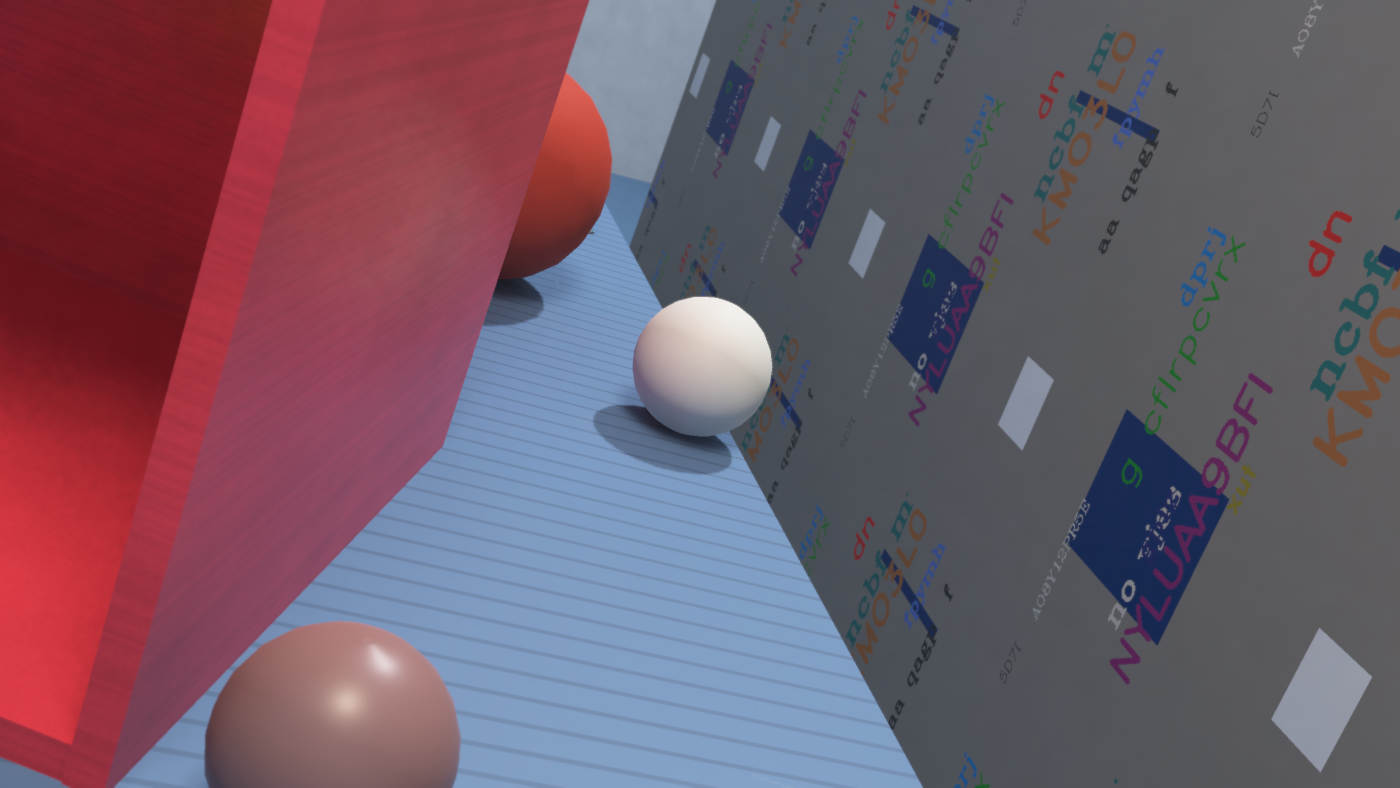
Prompt: What depth would a depth sensor at the camera report for the ball near (702, 366)?
Response: Roughly 45.2 centimeters from the viewpoint.

Prompt: Estimate the distance that separates the ball near (702, 366) and the spot at (219, 559).
Response: About 21.6 centimeters, straight-line.

Prompt: Estimate the true distance between the spot at (86, 425) and the spot at (1043, 418).
Response: My estimate is 64.8 centimeters.

Prompt: The spot at (86, 425) vs the spot at (1043, 418): is the first one farther from the camera?
Response: no

Prompt: I'd like the distance from the camera to the spot at (205, 721).
Response: Around 26.5 centimeters.

Prompt: Between the spot at (219, 559) and the spot at (39, 40), what's closest to the camera?
Response: The spot at (219, 559) is closer to the camera.

